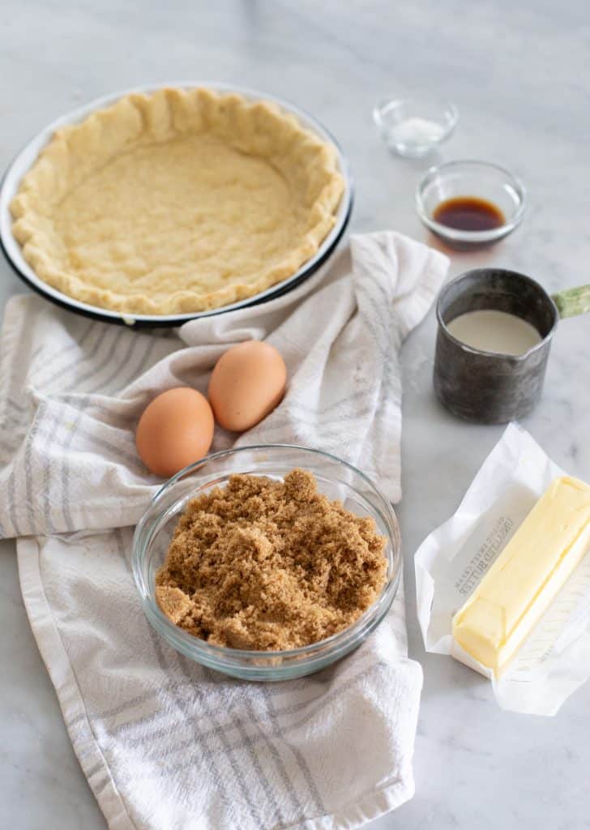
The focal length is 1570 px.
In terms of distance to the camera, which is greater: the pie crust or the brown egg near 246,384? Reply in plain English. The pie crust is more distant.
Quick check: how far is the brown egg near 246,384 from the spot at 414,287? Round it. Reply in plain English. 0.15 metres
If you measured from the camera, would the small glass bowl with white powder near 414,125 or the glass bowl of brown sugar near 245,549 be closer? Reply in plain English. The glass bowl of brown sugar is nearer.
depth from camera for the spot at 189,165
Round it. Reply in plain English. The camera is 1.12 metres from the spot at 189,165.
